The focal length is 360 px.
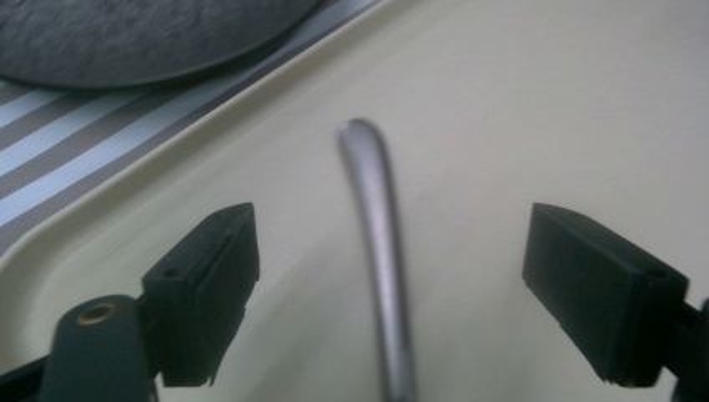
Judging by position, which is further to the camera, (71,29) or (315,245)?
(71,29)

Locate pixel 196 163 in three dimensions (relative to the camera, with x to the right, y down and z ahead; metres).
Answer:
(-0.063, -0.015, 0.145)

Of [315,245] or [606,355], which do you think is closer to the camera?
[606,355]

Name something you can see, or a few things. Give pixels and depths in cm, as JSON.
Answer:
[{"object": "handle", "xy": [373, 183], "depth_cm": 14.9}]

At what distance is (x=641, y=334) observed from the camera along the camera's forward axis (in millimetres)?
65

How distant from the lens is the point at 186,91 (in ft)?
0.535

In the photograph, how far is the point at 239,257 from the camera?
0.083m

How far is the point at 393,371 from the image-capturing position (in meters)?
0.122

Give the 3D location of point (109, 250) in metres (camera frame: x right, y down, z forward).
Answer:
(-0.089, 0.018, 0.131)

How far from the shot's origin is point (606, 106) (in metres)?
0.173

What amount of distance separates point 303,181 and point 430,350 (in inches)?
3.11

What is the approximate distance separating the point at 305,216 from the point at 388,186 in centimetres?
3.6

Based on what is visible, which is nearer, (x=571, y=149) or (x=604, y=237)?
(x=604, y=237)

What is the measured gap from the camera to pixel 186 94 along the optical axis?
0.534ft

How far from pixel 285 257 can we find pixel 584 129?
0.478ft

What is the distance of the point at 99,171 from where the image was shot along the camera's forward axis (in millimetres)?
146

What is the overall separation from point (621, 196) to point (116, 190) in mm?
203

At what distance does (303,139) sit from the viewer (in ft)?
0.506
